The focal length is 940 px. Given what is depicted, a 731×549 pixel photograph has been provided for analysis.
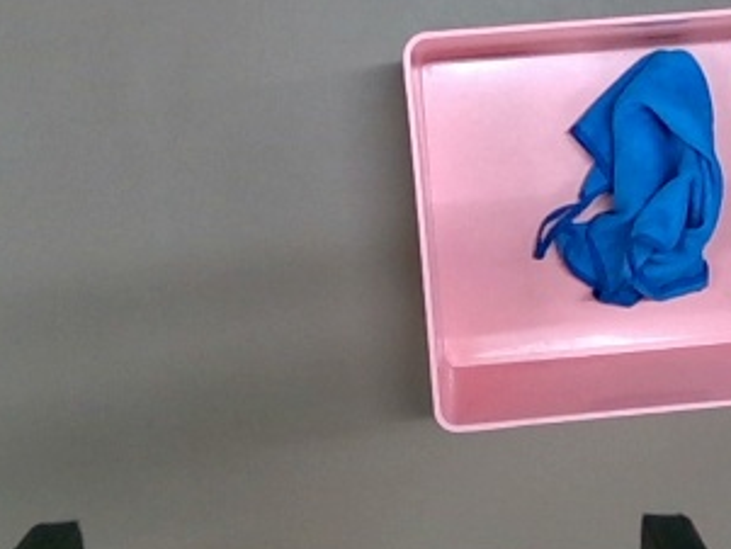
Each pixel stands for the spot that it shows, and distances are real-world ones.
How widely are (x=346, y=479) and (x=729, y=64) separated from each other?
39.8 centimetres

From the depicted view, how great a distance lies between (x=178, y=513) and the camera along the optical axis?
705 mm

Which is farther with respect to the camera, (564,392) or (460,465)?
(460,465)

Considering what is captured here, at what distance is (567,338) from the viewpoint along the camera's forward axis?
2.179ft

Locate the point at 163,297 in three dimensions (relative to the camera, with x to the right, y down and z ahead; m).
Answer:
(-0.140, 0.015, 0.673)

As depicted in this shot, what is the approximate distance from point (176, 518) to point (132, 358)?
12.2 cm

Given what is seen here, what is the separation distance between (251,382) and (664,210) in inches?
12.18

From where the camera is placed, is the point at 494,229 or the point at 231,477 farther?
the point at 231,477

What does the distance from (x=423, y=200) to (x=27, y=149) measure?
0.280 meters

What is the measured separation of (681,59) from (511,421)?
26.2 cm

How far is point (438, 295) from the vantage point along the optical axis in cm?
66.3

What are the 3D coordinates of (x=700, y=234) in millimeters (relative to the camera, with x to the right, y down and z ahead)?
(220, -26, 603)

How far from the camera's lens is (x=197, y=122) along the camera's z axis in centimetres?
64.7

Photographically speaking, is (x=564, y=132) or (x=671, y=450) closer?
(x=564, y=132)

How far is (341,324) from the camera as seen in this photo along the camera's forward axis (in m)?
0.670

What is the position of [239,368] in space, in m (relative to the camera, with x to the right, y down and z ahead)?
(-0.088, 0.065, 0.680)

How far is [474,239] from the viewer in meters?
0.653

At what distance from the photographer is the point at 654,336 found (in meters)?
0.660

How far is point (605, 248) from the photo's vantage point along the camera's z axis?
2.041ft

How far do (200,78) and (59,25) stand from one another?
0.101m

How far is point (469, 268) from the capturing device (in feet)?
2.158
